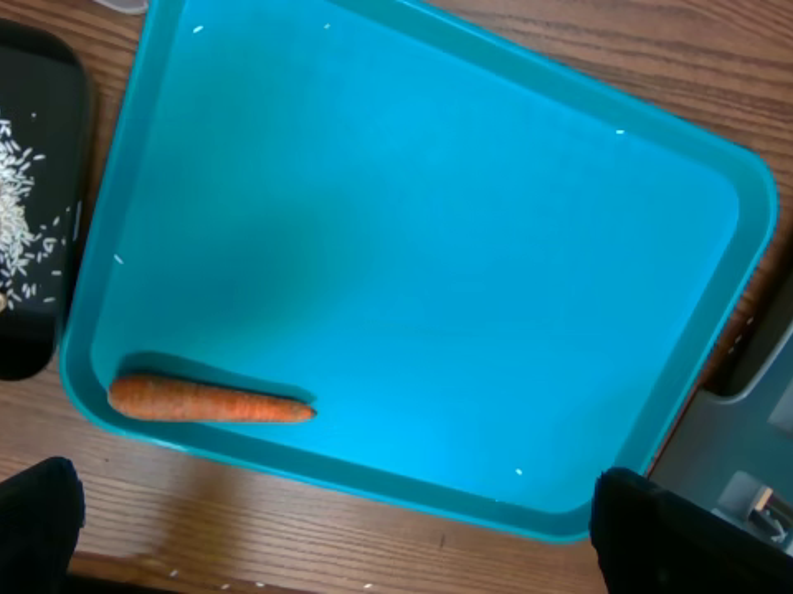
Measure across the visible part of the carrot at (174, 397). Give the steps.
Real span ≈ 11.2 cm
Endpoints: (109, 396), (291, 400)
Span in pixels = √((291 - 109)² + (400 - 396)²) = 182 px
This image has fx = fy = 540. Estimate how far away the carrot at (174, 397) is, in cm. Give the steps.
Distance = focal length × real span / span in pixels = 540 × 11.2 / 182 = 33.2 cm
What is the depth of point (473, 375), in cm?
37.3
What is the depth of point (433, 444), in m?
0.384
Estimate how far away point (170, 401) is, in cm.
33.0
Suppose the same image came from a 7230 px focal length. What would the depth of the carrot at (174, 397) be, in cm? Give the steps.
Distance = focal length × real span / span in pixels = 7230 × 11.2 / 182 = 444.9 cm
